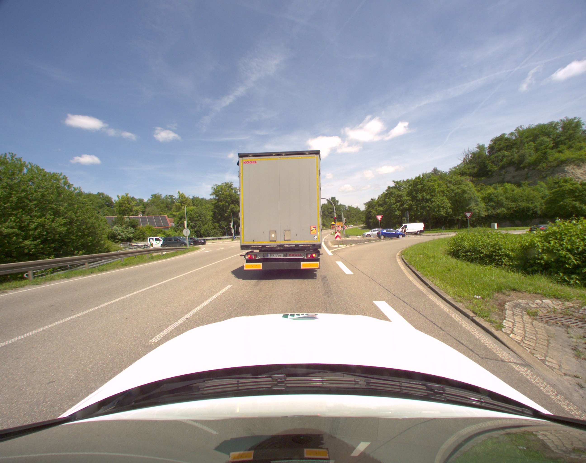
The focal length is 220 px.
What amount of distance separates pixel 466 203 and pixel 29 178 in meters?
61.4

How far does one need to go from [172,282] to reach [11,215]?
15.0 m

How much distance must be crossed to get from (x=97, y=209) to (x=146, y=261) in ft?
29.4

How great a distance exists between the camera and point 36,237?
567 inches

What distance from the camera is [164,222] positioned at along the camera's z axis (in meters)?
65.2

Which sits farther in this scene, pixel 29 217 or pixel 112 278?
pixel 29 217

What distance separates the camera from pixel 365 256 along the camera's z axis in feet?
41.0

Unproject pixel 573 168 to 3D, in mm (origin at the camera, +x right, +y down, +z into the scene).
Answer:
(95990, -21112, 76043)

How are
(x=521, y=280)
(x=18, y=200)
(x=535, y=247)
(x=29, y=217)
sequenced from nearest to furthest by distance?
(x=521, y=280) < (x=535, y=247) < (x=18, y=200) < (x=29, y=217)

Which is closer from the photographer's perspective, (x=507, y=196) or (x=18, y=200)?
(x=18, y=200)

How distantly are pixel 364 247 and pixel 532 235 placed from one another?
1275 cm

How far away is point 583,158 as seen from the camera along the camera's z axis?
75.8 metres

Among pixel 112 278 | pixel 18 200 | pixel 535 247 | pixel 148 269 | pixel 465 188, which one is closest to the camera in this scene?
pixel 535 247

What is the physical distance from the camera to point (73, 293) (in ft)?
19.7

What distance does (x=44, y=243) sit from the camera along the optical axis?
15.7 meters

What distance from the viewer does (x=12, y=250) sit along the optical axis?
41.4 ft

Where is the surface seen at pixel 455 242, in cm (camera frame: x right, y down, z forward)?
(784, 59, 1082)

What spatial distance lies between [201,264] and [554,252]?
41.0 ft

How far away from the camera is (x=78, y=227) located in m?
15.8

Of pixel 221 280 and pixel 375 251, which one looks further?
pixel 375 251

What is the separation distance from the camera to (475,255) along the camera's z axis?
8973 millimetres

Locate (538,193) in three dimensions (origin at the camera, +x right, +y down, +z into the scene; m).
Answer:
(55.90, -8.43, 50.82)

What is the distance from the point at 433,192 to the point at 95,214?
5322 cm
